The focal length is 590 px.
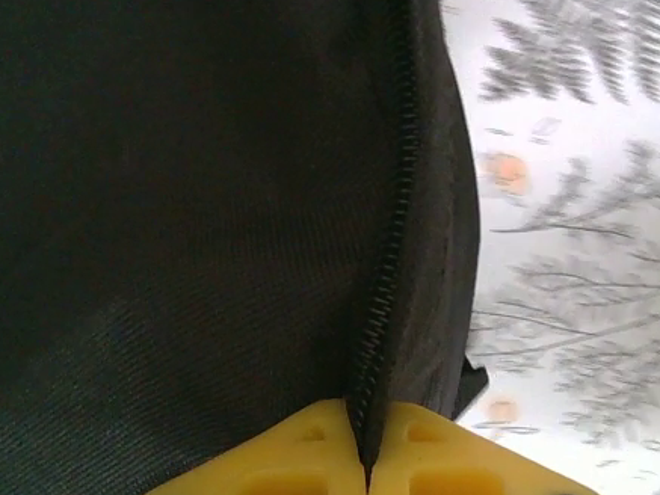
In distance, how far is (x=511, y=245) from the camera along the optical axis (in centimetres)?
22.6

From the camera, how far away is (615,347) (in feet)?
0.722

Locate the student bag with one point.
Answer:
(95, 159)

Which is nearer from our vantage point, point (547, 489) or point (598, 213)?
point (547, 489)

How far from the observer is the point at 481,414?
0.745ft

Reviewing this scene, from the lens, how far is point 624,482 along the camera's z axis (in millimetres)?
219

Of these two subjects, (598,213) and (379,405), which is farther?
(598,213)

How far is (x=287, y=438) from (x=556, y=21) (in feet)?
0.678

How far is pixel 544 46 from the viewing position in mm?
224

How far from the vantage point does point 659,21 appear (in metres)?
0.218

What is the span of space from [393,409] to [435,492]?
15 millimetres

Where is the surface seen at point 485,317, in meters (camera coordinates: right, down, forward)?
(0.060, 0.027, 0.227)

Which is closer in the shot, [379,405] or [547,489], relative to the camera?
[547,489]

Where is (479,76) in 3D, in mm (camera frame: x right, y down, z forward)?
(59, -68, 228)

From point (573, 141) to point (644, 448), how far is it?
0.393 feet

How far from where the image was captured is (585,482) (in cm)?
22.1

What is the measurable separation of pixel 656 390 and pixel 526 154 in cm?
10.2

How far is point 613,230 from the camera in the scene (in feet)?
0.723
